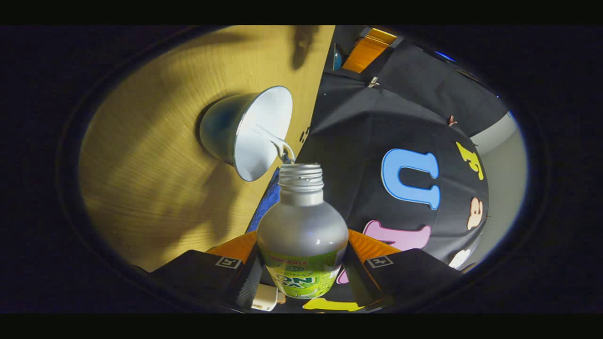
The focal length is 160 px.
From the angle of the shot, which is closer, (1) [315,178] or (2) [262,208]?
(1) [315,178]

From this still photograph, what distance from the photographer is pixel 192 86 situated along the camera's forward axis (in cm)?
6.3

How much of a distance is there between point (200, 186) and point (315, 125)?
592mm

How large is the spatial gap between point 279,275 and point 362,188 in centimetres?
50.7

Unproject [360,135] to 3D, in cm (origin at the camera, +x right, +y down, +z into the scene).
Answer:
(24.0, -17.8, 57.2)

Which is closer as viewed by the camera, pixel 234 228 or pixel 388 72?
pixel 234 228

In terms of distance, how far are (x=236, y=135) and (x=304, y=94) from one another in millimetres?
317

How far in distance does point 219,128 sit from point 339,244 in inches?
4.29

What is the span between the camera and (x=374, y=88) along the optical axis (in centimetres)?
50.9

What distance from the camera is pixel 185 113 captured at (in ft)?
0.23

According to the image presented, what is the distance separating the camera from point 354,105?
0.56 m

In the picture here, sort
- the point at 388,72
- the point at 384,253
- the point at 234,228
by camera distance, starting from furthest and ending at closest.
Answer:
the point at 388,72 → the point at 234,228 → the point at 384,253

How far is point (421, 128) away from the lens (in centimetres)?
46.4

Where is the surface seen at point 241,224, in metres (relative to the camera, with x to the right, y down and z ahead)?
(-0.112, 0.106, 0.245)

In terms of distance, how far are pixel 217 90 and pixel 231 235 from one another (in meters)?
0.23

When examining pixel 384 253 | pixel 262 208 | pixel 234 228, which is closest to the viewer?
pixel 384 253

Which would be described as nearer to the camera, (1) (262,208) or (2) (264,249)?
(2) (264,249)

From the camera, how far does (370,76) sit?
499 millimetres

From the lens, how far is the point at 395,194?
467mm

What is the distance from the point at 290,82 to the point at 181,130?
214 millimetres

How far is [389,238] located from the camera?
396 mm

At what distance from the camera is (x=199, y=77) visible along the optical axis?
0.207 feet

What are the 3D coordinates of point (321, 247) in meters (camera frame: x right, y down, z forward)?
(0.011, 0.047, 0.074)
